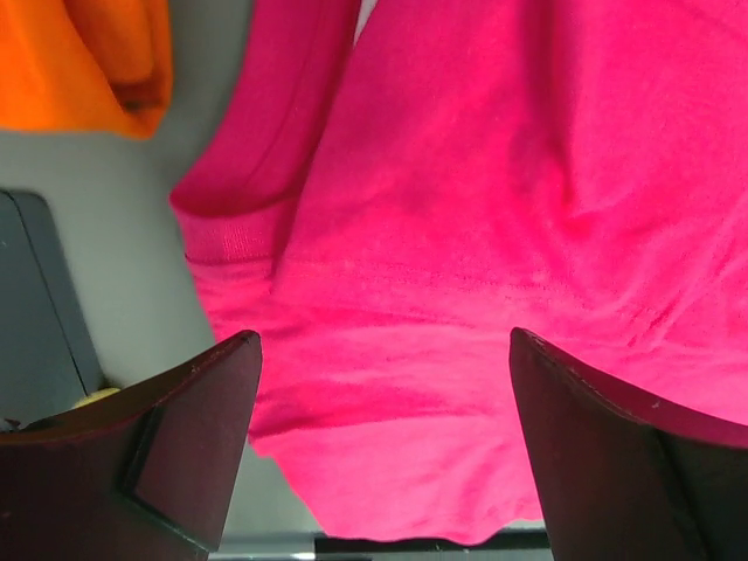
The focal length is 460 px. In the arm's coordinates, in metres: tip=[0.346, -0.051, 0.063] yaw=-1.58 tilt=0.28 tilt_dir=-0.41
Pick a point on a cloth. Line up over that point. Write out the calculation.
Cloth: pixel (507, 164)
Where the gripper would land: (372, 270)
Offset right in the picture ≈ 0.049 m
Offset up in the picture ≈ 0.042 m
Picture right, in the arm's axes = (cos(yaw), sin(yaw)) = (cos(-1.58), sin(-1.58)) = (-0.009, -1.000)
Picture up, in the arm's axes = (-sin(yaw), cos(yaw)) = (1.000, -0.009)
Move = offset right * picture right + offset up * picture up = 0.049 * (-0.009, -1.000) + 0.042 * (1.000, -0.009) = (0.042, -0.049) m
New position = tip + move = (0.346, -0.051) + (0.042, -0.049) = (0.388, -0.100) m
Distance to move = sqrt(0.042^2 + (-0.049)^2) = 0.065 m
Already lined up (within 0.02 m)? 0.065 >= 0.02, so no
